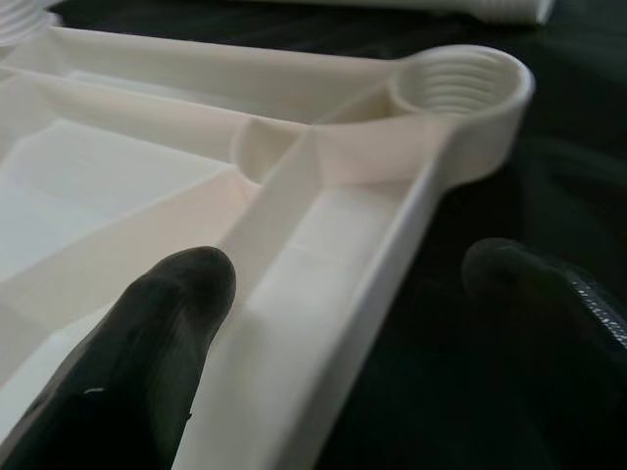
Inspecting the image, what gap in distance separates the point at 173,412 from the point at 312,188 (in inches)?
4.48

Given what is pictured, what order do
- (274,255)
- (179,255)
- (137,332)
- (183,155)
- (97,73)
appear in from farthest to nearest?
(97,73)
(183,155)
(274,255)
(179,255)
(137,332)

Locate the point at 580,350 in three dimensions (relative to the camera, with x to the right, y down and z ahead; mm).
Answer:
(44, 19, 66)

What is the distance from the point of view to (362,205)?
0.167m

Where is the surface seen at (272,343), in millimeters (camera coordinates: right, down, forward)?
(-14, 35, 129)

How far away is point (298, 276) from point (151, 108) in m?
0.132

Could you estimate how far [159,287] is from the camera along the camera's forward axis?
0.071 m

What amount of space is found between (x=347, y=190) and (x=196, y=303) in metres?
0.108

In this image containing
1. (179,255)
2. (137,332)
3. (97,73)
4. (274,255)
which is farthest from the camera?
(97,73)

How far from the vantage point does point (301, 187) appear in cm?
16.2

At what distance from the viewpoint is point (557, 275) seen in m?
0.071

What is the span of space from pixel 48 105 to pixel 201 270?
248 mm

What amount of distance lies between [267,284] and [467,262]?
75mm

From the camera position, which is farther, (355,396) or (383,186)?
(383,186)

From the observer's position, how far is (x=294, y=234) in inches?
6.19

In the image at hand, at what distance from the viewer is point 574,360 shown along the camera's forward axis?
0.219 feet

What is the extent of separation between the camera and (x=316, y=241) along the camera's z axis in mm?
158

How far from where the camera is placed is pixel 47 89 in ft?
0.824

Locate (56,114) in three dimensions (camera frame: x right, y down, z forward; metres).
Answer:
(-0.172, -0.079, 0.262)

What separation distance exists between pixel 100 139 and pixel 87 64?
0.320 feet

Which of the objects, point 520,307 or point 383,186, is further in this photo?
point 383,186

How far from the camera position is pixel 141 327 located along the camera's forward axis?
0.205ft

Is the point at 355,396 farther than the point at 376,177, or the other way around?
the point at 376,177
